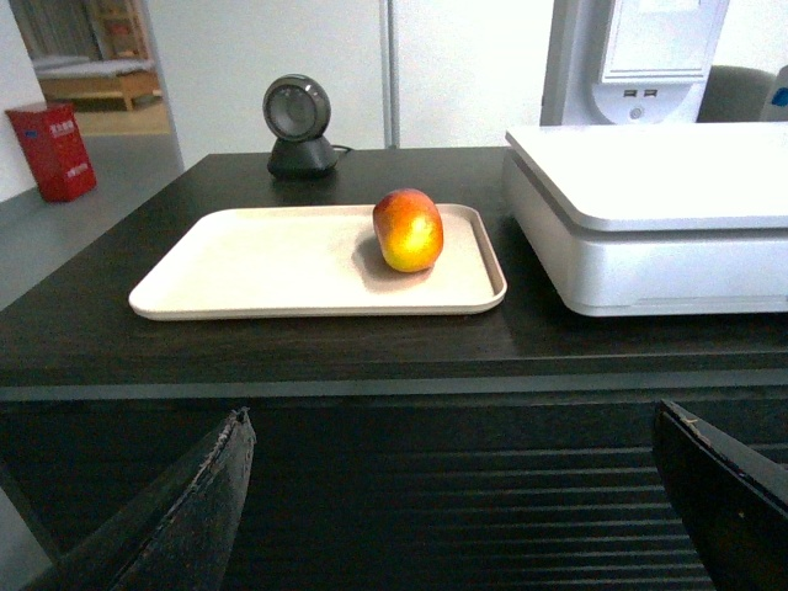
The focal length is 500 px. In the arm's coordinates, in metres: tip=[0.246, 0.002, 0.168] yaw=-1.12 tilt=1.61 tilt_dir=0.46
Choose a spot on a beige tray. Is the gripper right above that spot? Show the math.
Beige tray: at (246, 265)
Where the gripper would land: below the image
Error right in the image: about -0.159 m
Error up in the image: about 0.350 m
Image right, in the arm's axes = (cos(yaw), sin(yaw)) = (cos(-1.12), sin(-1.12)) = (0.436, -0.900)
Image up, in the arm's axes = (-sin(yaw), cos(yaw)) = (0.900, 0.436)
Move = error right * image right + error up * image up = -0.159 * (0.436, -0.900) + 0.350 * (0.900, 0.436) = (0.246, 0.296) m
Goal = tip + move = (0.246, 0.002) + (0.246, 0.296) = (0.492, 0.298) m
Length of the move = sqrt(0.246^2 + 0.296^2) = 0.385 m
Lined up (within 0.02 m)? 0.385 >= 0.02, so no
